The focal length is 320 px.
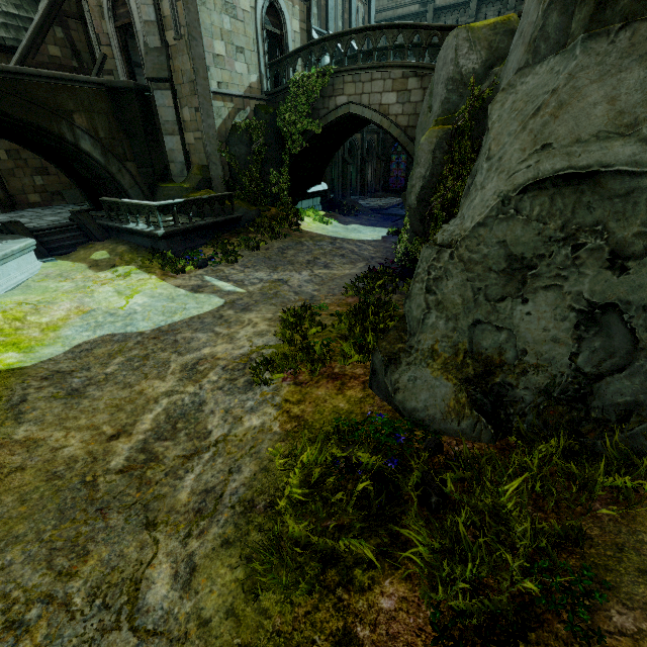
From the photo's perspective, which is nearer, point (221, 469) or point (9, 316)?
point (221, 469)

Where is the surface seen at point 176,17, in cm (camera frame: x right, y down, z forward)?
(-591, -1230, 1301)

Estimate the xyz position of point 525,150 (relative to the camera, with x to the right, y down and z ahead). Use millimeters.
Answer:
(2360, -2029, 3785)

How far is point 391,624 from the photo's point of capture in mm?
2523

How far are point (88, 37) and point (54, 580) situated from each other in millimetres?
25277

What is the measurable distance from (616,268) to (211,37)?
16.4 meters

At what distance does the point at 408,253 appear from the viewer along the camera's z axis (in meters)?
11.8

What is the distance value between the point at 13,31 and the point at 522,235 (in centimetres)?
2511

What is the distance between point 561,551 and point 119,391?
263 inches

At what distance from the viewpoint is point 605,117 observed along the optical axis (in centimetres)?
325

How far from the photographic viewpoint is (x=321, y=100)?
1457 cm

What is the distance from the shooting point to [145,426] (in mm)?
5402

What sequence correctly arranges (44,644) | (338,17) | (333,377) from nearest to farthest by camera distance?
(44,644) → (333,377) → (338,17)

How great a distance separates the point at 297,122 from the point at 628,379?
640 inches

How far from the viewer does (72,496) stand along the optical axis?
4.19m

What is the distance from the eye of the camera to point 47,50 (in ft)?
54.0

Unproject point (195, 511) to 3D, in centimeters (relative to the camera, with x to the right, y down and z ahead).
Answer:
(-164, 240, 414)

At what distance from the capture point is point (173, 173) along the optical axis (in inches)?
597

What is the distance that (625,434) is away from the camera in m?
2.94

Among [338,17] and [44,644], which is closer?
[44,644]

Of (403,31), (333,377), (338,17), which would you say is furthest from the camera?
(338,17)

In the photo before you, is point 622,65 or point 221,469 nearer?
point 622,65

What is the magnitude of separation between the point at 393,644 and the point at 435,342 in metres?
3.06
